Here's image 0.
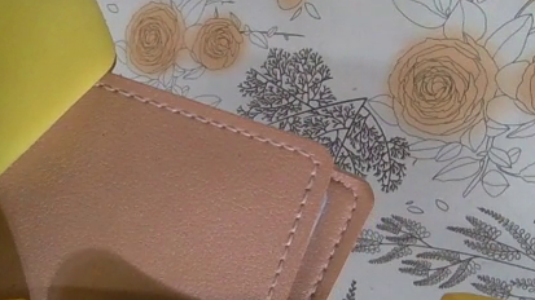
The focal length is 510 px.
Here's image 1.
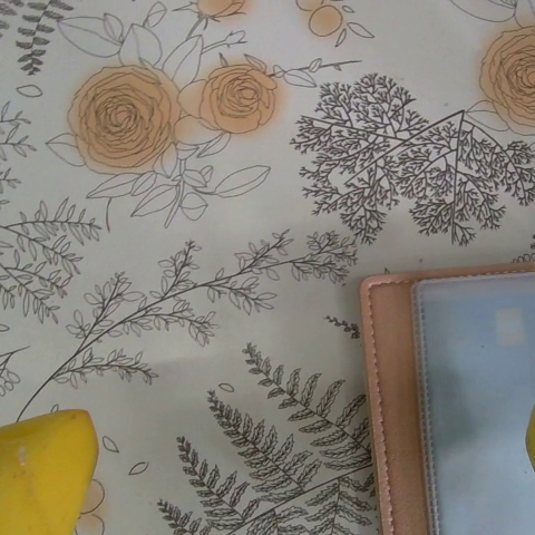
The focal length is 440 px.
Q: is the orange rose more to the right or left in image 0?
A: right
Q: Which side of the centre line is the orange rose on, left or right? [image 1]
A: left
